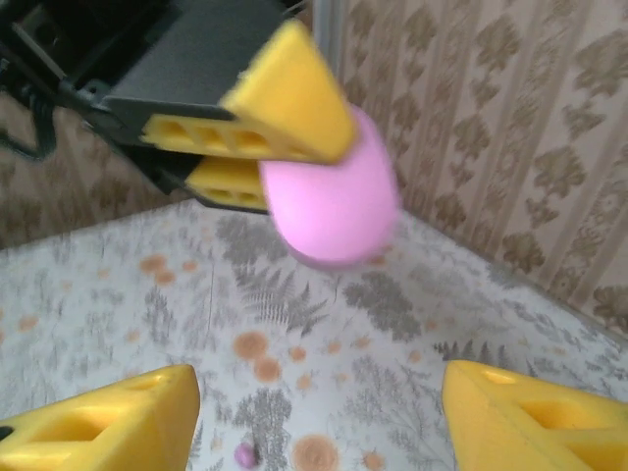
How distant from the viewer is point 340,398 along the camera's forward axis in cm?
39.9

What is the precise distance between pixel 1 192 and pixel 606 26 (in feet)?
2.812

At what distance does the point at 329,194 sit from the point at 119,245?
1.875ft

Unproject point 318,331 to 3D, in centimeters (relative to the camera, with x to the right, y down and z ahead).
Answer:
(0.2, 11.8, 47.3)

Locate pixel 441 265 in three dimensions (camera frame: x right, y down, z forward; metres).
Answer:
(0.191, 0.047, 0.589)

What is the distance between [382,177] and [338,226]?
0.022 meters

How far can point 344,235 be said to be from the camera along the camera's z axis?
0.115 meters

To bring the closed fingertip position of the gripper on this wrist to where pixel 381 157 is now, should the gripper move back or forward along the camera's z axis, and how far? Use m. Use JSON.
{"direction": "forward", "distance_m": 0.029}

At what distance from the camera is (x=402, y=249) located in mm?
619

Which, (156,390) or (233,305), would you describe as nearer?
(156,390)

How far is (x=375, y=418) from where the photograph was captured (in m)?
0.383

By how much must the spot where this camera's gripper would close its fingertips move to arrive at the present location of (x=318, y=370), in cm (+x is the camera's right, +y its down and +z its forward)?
(0.1, 11.5, 33.3)

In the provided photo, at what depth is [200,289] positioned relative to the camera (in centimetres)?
52.3

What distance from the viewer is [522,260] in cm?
59.7

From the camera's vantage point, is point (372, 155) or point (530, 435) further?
point (372, 155)

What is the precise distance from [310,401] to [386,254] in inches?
11.04

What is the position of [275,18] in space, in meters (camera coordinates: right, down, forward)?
(-0.012, -0.062, 0.109)

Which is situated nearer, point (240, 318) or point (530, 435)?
point (530, 435)

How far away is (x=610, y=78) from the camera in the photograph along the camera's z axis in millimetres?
439

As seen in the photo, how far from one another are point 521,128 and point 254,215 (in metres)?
0.442

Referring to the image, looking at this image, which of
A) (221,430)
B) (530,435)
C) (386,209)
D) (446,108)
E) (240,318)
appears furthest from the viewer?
(446,108)

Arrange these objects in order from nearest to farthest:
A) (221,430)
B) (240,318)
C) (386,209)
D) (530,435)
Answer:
1. (530,435)
2. (386,209)
3. (221,430)
4. (240,318)

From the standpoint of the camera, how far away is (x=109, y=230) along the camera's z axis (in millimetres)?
628

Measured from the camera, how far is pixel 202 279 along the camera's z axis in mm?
541

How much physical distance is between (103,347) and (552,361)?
0.526 metres

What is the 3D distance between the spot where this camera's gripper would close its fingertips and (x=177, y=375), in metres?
0.034

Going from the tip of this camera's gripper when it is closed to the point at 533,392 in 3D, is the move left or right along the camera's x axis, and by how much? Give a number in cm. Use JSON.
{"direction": "right", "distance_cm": 4.0}
